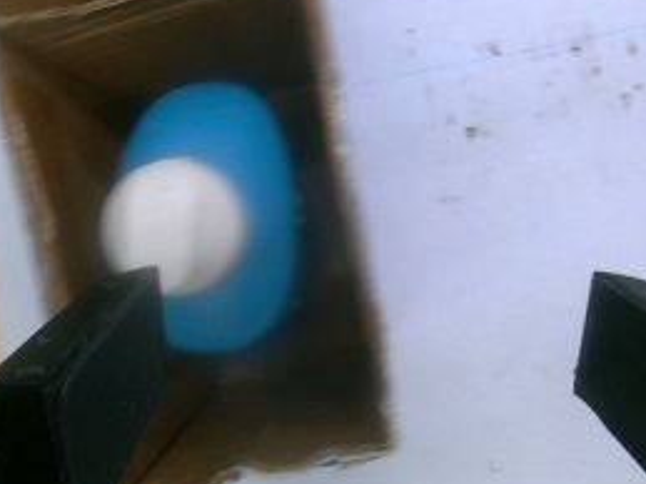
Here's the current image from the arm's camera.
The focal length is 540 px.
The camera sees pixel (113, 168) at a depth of 22.5cm.
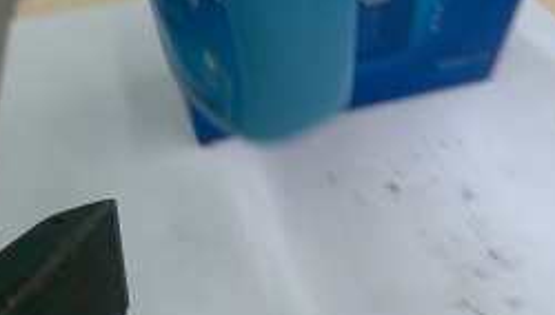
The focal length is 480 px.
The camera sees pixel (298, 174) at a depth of 33.0cm.
